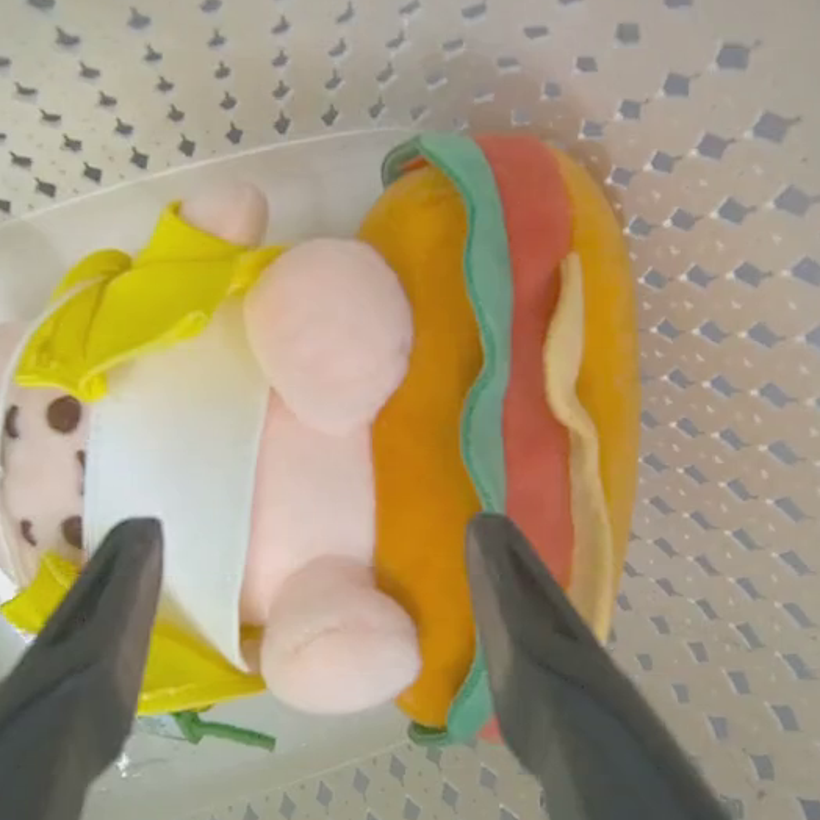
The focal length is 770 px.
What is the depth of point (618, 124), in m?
0.152
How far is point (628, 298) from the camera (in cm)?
17.2
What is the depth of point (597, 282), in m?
0.165
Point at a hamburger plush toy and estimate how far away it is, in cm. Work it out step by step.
Position in the image: (313, 396)
Opposite edges: (223, 189), (356, 709)
Apparent size = √((356 − 223)² + (709 − 189)²) = 537 px
Physical size ≈ 12.3 cm
Depth = focal length × physical size ÷ apparent size = 770 × 12.3 ÷ 537 = 17.6 cm
